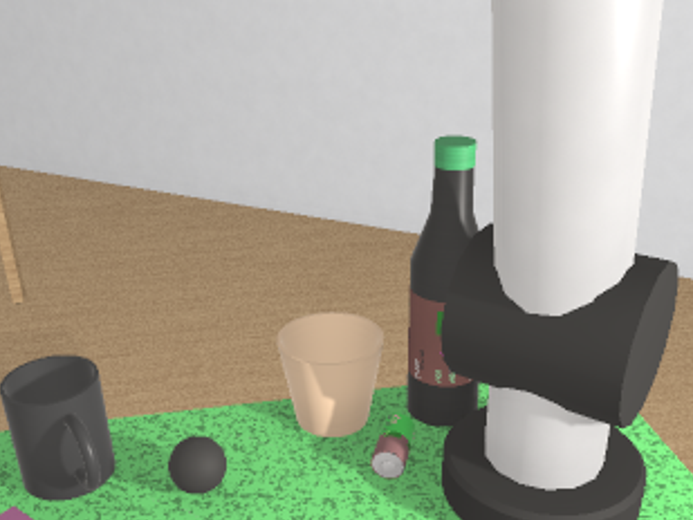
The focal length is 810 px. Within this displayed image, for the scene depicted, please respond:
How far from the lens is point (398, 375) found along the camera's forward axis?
2.224 metres

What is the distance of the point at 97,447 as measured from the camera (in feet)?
1.920

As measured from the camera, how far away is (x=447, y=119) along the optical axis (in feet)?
9.616

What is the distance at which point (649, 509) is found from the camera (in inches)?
22.35

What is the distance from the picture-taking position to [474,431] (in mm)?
597

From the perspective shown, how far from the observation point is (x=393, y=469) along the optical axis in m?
0.596

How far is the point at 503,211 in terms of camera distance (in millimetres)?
469

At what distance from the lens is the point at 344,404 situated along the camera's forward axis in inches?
24.85

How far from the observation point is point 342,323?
683mm
